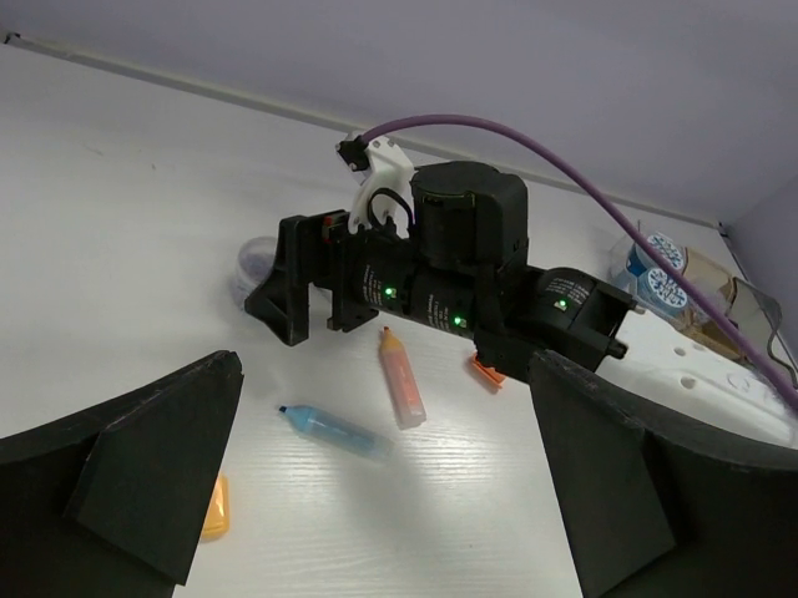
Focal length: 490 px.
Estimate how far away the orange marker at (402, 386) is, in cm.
48.1
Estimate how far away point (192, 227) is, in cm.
47.9
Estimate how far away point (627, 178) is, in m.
0.814
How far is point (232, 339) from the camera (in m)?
0.431
